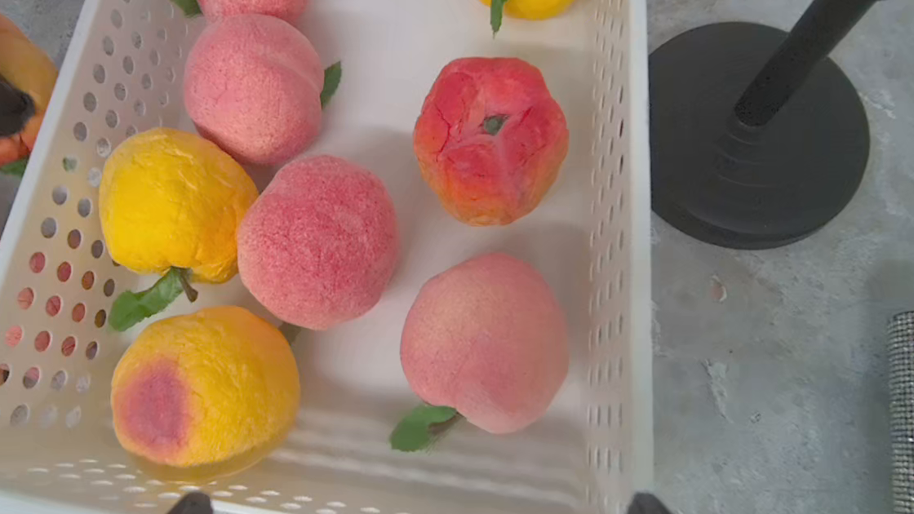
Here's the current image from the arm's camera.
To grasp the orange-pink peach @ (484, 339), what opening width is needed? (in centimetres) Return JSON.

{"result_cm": 6.5}

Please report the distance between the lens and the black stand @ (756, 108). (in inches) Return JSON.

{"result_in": 9.9}

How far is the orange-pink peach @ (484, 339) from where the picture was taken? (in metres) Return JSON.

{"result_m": 0.206}

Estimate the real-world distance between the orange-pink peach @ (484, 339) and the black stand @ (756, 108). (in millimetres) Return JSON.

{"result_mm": 165}

